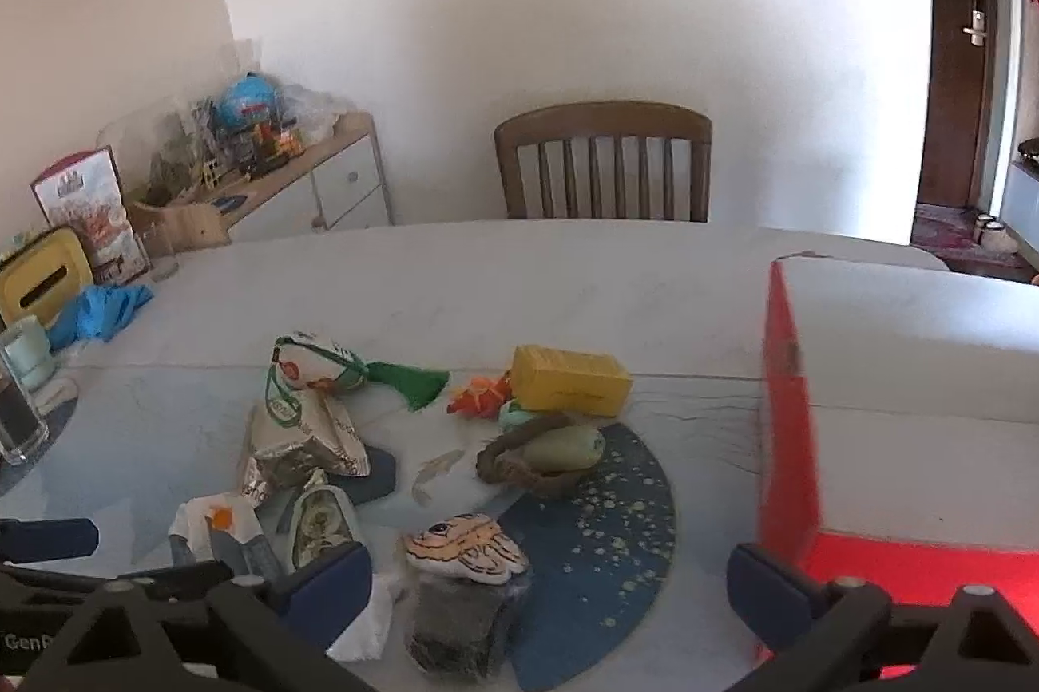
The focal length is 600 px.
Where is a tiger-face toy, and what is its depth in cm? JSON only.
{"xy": [465, 544], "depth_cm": 28.4}
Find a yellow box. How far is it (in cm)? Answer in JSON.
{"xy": [569, 377], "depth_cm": 36.5}
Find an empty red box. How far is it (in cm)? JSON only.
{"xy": [955, 457], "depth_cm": 32.5}
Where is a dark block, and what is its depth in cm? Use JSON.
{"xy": [458, 624], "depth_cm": 25.4}
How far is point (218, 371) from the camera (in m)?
0.504
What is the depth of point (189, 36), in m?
0.971
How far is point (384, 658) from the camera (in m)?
0.270
